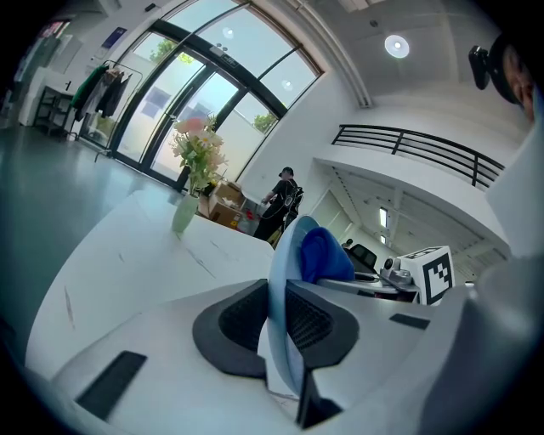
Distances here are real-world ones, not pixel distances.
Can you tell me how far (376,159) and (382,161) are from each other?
14.1 centimetres

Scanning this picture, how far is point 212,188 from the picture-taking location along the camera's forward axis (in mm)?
2201

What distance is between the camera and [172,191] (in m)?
2.028

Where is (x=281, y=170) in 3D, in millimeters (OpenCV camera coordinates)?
(203, -1028, 2711)

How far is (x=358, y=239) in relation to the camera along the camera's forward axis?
5112mm

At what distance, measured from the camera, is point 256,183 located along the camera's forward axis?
2.605m

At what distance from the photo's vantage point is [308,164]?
2.940m

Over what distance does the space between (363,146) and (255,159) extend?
7.893 ft

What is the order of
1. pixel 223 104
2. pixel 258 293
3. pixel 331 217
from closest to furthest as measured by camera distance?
pixel 258 293 < pixel 223 104 < pixel 331 217

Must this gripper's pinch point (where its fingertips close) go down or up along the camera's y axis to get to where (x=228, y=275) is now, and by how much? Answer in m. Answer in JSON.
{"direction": "down", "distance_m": 0.118}

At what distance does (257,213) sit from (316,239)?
2372 millimetres

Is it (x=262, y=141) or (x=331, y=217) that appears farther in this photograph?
(x=331, y=217)

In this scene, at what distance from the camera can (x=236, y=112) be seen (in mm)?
2064

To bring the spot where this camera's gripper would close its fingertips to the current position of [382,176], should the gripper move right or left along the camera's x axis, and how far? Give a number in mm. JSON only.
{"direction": "right", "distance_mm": 1869}

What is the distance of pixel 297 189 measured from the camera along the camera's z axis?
190.7 centimetres

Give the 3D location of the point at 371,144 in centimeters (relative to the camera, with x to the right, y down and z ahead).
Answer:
(214.2, -157.8, 216.9)

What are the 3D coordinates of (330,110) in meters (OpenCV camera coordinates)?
(1.443, -2.687, 2.497)

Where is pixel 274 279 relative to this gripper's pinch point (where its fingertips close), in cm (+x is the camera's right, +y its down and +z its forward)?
(-0.7, -0.3, -1.4)

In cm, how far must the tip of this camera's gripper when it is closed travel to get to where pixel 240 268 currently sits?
34.8

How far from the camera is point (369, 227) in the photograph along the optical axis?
494.4 cm

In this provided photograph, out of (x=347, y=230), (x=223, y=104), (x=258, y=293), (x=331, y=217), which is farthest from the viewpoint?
(x=347, y=230)

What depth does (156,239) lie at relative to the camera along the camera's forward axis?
26.9cm

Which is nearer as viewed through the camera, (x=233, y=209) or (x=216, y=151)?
(x=216, y=151)

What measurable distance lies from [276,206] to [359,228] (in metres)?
5.147

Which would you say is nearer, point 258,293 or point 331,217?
point 258,293

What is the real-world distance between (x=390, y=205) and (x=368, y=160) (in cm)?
151.2

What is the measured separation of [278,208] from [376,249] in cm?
515.9
